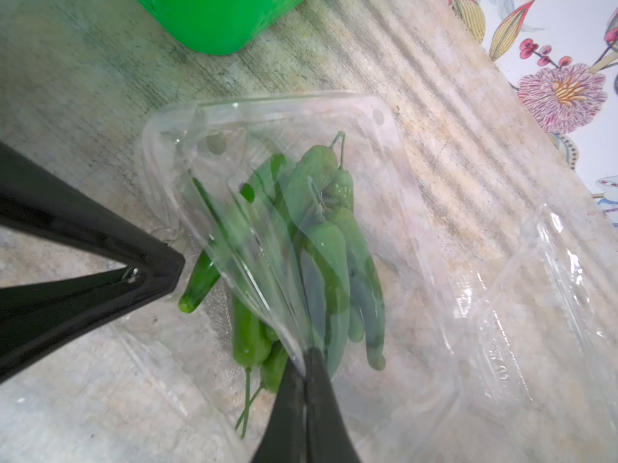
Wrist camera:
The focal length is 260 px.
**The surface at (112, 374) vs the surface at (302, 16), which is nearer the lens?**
The surface at (112, 374)

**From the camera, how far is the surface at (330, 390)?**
7.6 cm

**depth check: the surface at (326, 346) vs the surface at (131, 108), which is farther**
The surface at (131, 108)

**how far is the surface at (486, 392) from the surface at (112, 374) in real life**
29.2 cm

